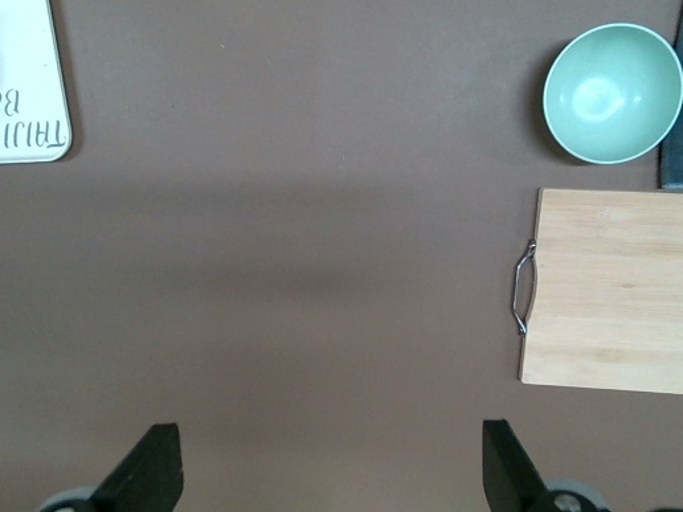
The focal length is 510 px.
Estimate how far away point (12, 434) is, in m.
0.711
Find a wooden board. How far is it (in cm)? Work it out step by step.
Position in the image: (638, 307)
Edges: (653, 390), (666, 192)
Span in the image = sqrt((666 - 653)^2 + (390 - 192)^2) = 198 px
Physical span ≈ 23.6 cm
Distance from the camera = focal length * physical span / span in the image = 510 * 23.6 / 198 = 60.8 cm
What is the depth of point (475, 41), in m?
0.547
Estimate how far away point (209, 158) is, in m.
0.600
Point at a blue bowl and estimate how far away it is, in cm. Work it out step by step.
Position in the image: (616, 82)
Edges: (613, 24), (613, 163)
Span in the image = 163 - 24 = 139 px
Physical span ≈ 13.4 cm
Distance from the camera = focal length * physical span / span in the image = 510 * 13.4 / 139 = 49.2 cm
